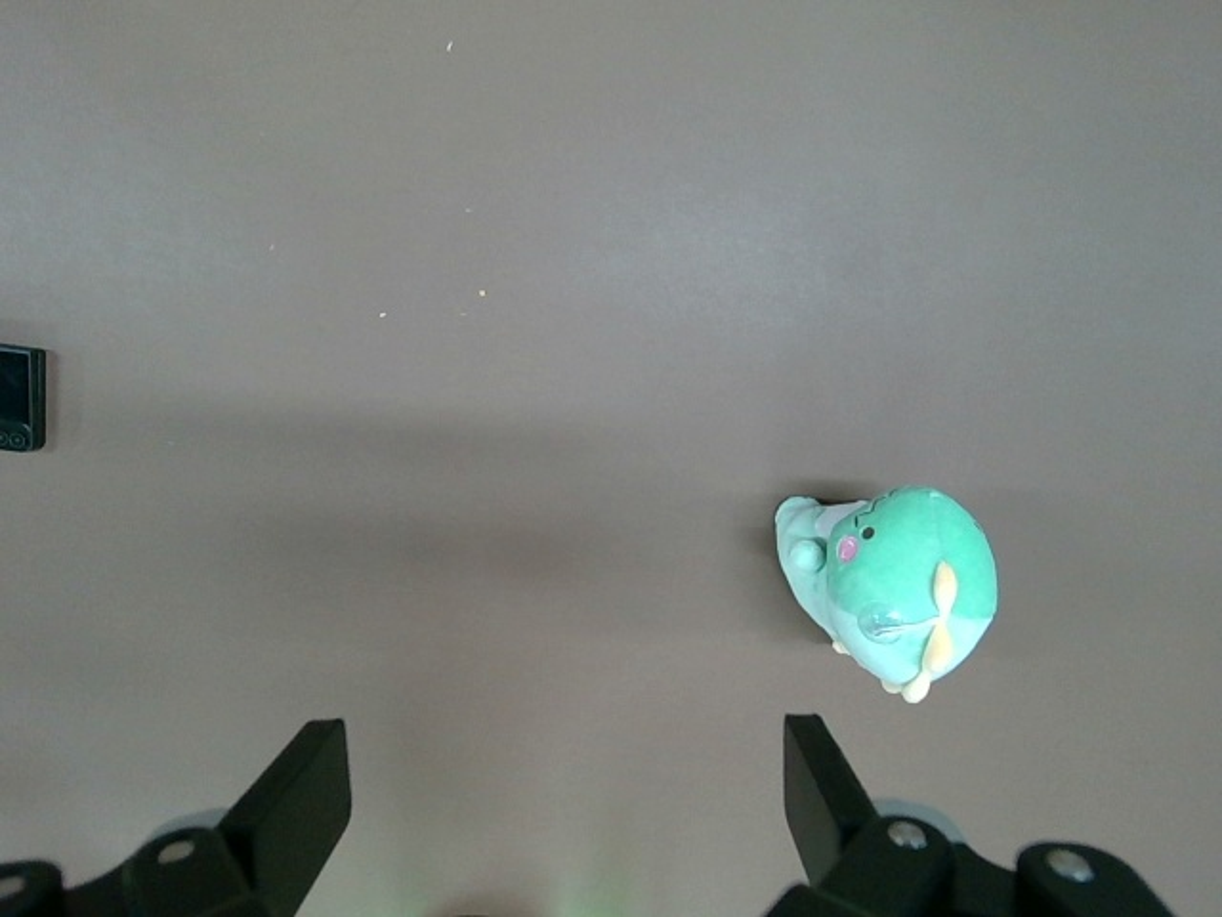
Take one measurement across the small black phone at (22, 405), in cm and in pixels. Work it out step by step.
Real size: about 8.2 cm
Opposite edges: (22, 348), (22, 451)
Size in the image = 451 - 348 = 103 px
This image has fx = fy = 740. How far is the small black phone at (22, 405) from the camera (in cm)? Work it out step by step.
Distance from the camera = focal length * real size / size in the image = 740 * 8.2 / 103 = 58.9 cm
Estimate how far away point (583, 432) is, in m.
0.593
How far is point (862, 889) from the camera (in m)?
0.093
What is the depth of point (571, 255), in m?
0.568
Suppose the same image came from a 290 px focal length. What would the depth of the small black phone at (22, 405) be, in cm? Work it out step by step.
Distance from the camera = focal length * real size / size in the image = 290 * 8.2 / 103 = 23.1 cm
